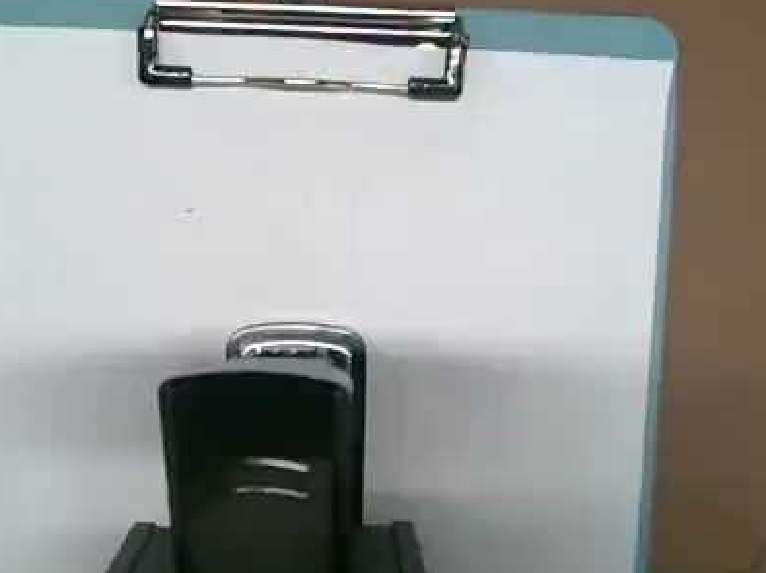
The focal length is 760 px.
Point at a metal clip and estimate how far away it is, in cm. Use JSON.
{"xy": [304, 14], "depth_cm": 22.1}
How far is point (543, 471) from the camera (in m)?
0.225
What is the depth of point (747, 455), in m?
0.225
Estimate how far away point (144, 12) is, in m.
0.225
